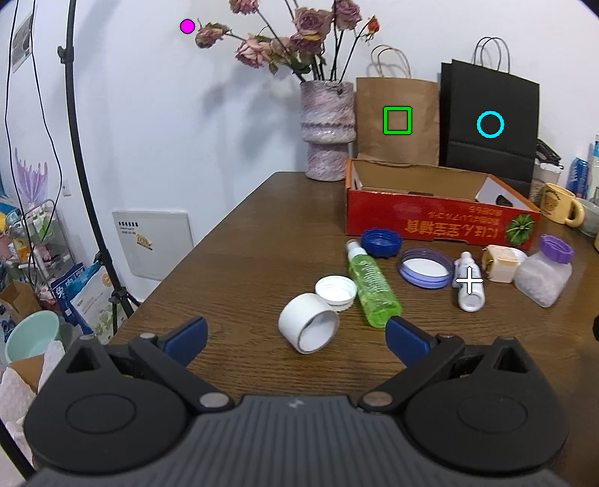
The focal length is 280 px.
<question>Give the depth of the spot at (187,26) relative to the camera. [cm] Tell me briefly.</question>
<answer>Close to 59.9 centimeters.</answer>
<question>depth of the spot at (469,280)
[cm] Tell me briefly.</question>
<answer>Close to 25.6 centimeters.</answer>
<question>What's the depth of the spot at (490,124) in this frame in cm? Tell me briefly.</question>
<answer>Around 48.3 centimeters.</answer>
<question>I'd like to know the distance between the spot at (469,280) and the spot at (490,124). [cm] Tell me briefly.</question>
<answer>Around 47.4 centimeters.</answer>
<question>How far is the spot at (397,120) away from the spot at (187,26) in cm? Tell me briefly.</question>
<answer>Best guess: 68.7 centimeters.</answer>
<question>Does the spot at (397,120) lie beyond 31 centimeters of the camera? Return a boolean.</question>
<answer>true</answer>
